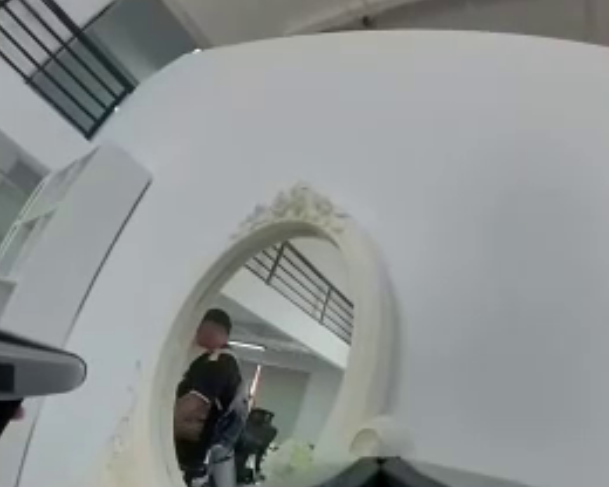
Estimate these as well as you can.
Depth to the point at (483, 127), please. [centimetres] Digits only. 69.1
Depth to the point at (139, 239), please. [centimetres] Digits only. 128.2
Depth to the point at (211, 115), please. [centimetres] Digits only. 161.6
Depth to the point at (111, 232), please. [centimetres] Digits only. 142.2
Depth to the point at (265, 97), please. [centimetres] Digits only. 139.5
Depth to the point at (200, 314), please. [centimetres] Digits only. 81.7
